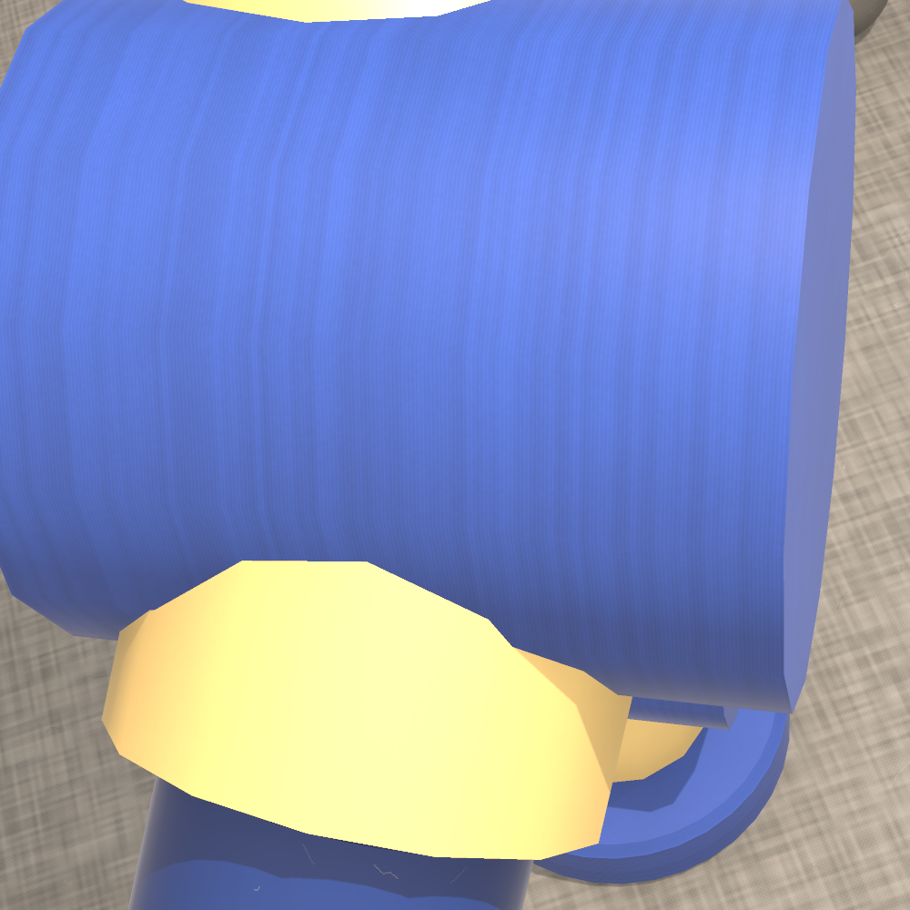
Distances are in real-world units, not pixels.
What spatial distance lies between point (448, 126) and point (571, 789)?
0.097 meters

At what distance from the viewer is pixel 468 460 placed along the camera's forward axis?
9.79 inches

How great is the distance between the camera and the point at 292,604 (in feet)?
0.869

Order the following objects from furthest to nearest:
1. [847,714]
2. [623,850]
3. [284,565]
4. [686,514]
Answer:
1. [847,714]
2. [623,850]
3. [284,565]
4. [686,514]

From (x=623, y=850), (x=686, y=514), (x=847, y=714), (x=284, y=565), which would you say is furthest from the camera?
(x=847, y=714)

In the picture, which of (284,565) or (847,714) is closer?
(284,565)

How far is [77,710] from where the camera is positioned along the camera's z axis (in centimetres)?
84.0

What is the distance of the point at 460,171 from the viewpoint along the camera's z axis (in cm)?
24.7

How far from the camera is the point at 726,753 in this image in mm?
740

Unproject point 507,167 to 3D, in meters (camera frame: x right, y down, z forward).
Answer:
(0.007, -0.037, 0.246)

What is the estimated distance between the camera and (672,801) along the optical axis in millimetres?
734

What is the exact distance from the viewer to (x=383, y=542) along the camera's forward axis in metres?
0.258

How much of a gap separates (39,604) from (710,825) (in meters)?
0.482

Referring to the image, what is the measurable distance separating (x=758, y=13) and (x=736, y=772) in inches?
20.13

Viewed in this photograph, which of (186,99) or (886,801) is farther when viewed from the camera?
(886,801)

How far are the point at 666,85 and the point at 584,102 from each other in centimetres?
1.1

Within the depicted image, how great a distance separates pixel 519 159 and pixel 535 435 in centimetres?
3.5

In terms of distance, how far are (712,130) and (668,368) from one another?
3.2 centimetres

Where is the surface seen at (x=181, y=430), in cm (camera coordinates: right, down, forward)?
(-3.6, -0.3, 25.8)

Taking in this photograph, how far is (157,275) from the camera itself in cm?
25.5

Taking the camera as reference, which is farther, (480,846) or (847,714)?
(847,714)

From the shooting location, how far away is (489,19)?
0.267 m

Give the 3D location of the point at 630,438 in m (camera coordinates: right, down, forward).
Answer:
(0.022, -0.002, 0.242)
